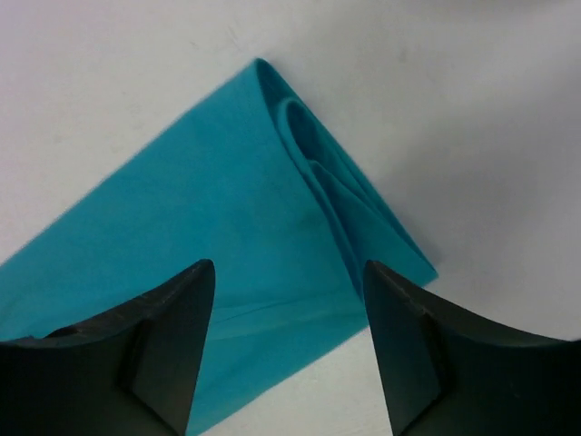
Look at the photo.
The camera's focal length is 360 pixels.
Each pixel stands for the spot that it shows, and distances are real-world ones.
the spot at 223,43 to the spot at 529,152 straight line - 194 millimeters
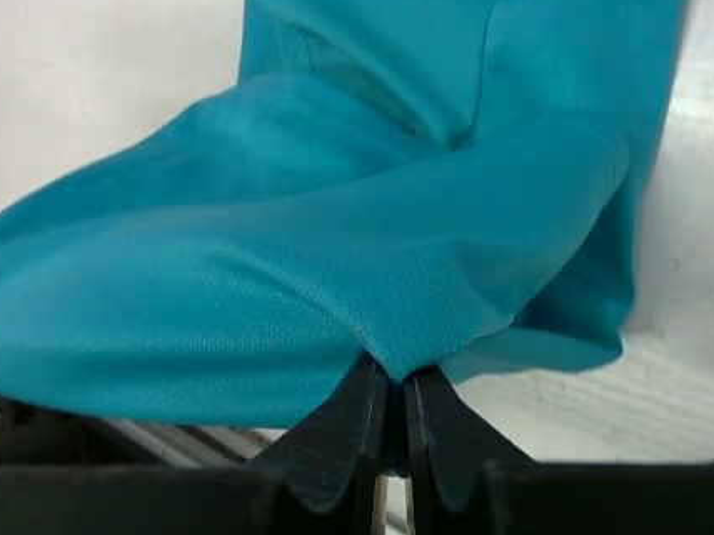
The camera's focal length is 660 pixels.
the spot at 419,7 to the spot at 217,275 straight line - 177 millimeters
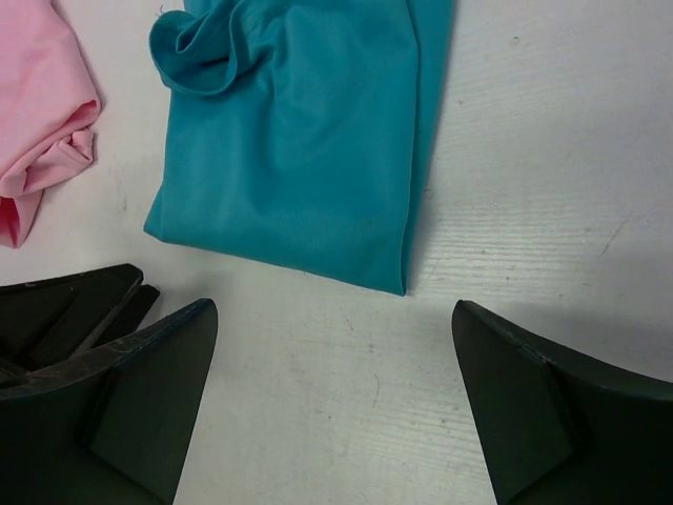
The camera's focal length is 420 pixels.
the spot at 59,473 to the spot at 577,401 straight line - 88 millimeters
